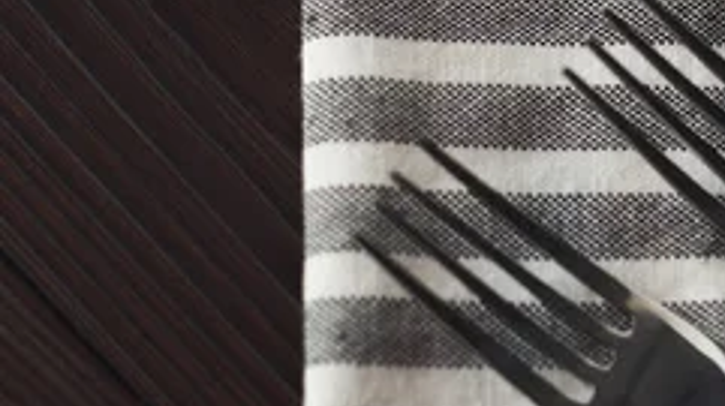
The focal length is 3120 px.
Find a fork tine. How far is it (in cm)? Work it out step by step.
Pixel: (509, 266)
Endpoints: (392, 172), (612, 347)
Apparent span = sqrt((612 - 392)^2 + (347 - 172)^2) = 281 px
Real span: about 4.8 cm
Depth = focal length * real span / apparent span = 3120 * 4.8 / 281 = 53.3 cm
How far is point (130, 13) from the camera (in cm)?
56.2
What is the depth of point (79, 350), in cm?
53.9
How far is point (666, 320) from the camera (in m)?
0.532
